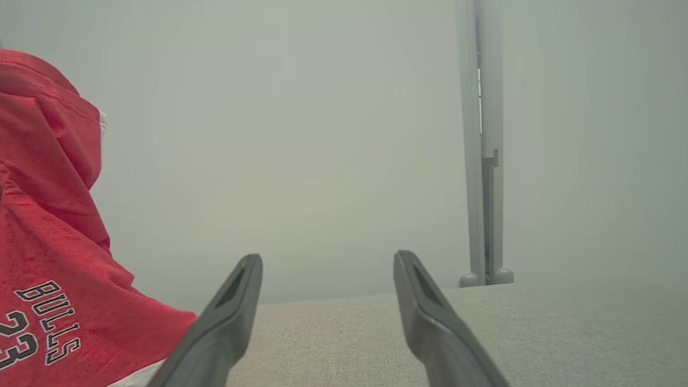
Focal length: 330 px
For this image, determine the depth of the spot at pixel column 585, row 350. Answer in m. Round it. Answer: 0.29 m
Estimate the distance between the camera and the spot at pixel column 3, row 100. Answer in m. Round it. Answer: 0.22 m
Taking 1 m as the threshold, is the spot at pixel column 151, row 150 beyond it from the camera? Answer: No
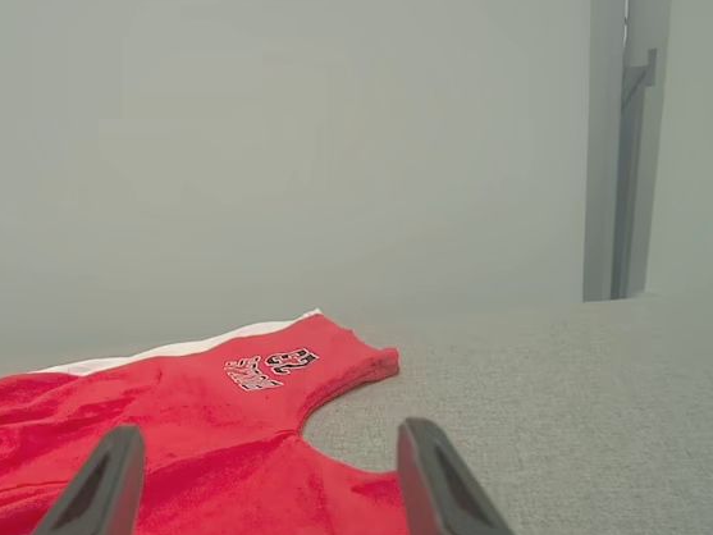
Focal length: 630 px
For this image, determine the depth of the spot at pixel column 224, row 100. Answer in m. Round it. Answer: 0.72 m
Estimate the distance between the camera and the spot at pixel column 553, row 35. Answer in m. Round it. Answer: 0.69 m
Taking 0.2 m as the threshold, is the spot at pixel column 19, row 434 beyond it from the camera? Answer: Yes
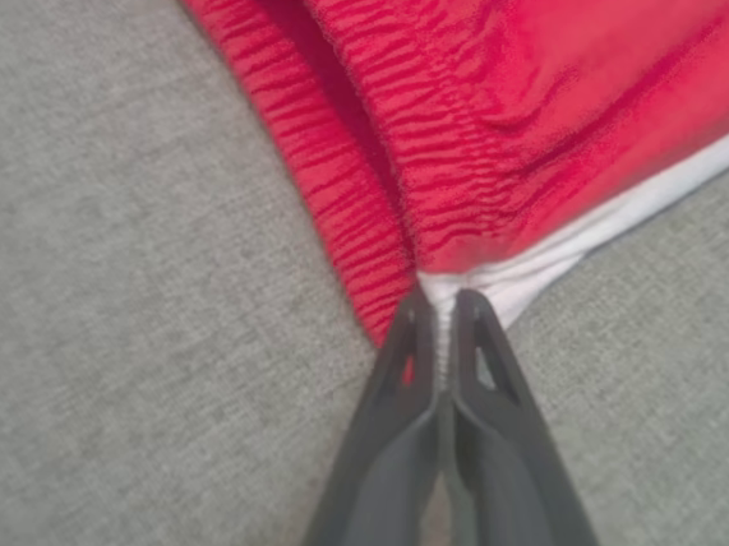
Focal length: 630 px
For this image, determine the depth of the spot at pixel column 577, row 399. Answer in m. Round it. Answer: 0.10 m
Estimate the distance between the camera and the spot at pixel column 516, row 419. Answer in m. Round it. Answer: 0.08 m
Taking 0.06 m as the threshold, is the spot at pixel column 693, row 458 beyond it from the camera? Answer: Yes
